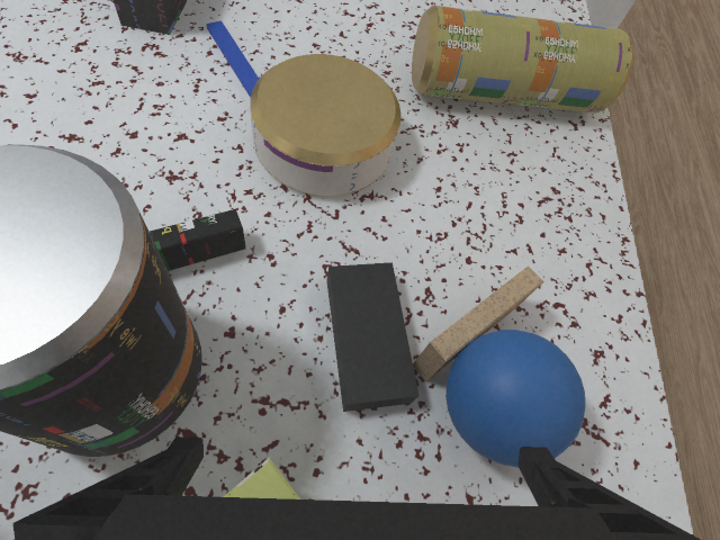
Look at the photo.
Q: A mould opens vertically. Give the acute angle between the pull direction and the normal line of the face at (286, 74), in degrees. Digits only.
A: 0
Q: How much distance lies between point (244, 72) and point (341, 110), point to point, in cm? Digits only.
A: 9
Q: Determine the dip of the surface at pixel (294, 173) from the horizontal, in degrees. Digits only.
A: 90
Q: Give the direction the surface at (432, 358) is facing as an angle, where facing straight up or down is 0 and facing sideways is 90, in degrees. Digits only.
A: 90
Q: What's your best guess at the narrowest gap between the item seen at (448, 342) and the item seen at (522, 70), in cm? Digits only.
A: 13
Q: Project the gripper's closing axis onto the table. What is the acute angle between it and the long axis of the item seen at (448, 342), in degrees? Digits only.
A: 40
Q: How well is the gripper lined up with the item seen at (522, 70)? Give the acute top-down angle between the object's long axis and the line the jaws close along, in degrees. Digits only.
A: 2
